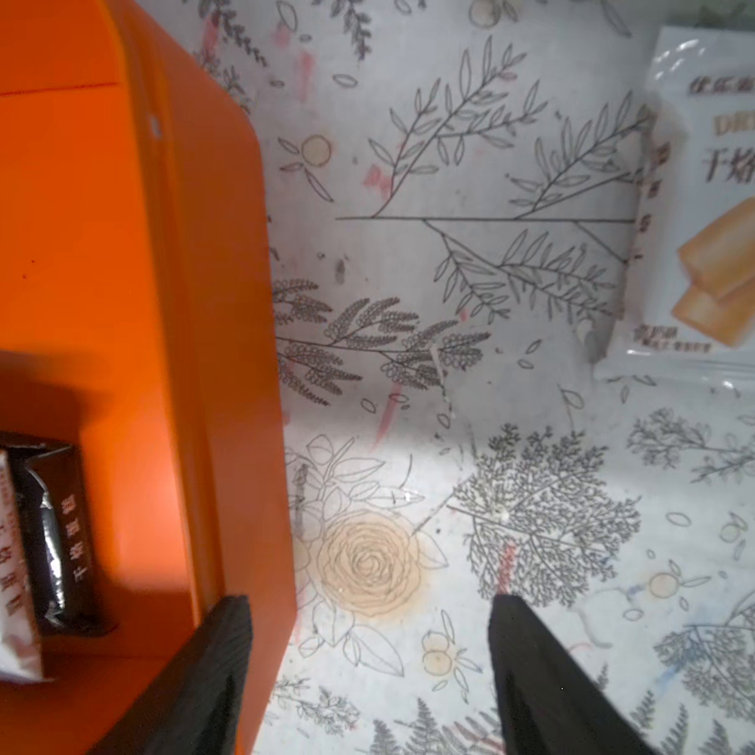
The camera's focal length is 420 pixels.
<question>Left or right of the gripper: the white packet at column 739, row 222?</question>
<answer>Right.</answer>
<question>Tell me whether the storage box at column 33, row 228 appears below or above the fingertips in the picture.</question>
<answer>Above.</answer>
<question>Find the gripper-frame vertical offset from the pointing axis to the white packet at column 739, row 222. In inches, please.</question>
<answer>Up by 2.9 inches.</answer>
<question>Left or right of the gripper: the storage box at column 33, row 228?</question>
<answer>Left.</answer>
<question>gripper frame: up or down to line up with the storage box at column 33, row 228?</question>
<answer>Up.</answer>
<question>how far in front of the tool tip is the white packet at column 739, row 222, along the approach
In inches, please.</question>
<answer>Roughly 1.8 inches.</answer>
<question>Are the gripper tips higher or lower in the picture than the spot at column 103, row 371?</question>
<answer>Lower.</answer>
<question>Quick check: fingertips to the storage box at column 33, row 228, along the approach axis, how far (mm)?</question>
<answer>Roughly 74 millimeters.</answer>
